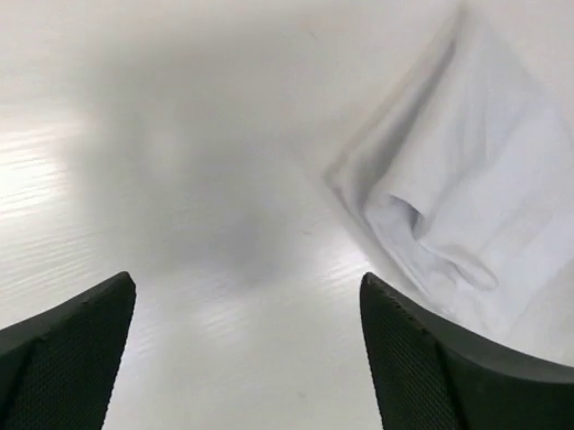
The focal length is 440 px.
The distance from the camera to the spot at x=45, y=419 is 0.084 m.
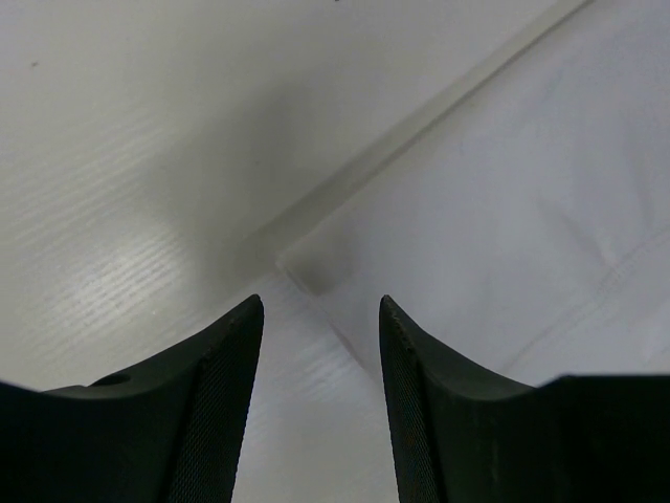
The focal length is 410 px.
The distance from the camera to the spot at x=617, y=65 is 0.204 m.
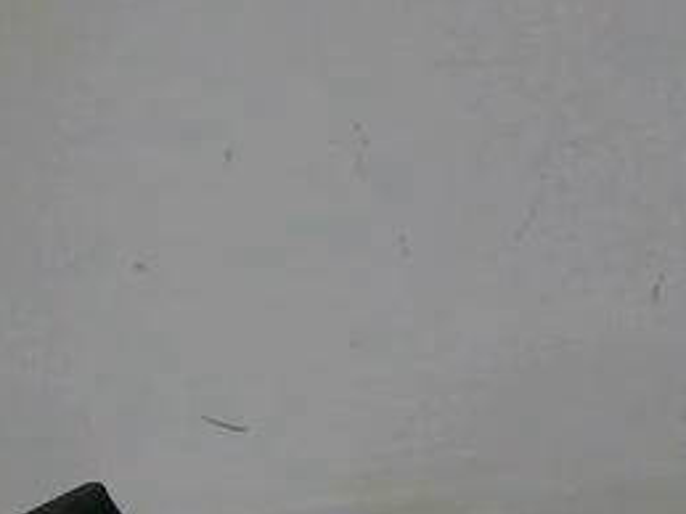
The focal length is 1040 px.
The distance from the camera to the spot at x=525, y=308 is 0.262 m.
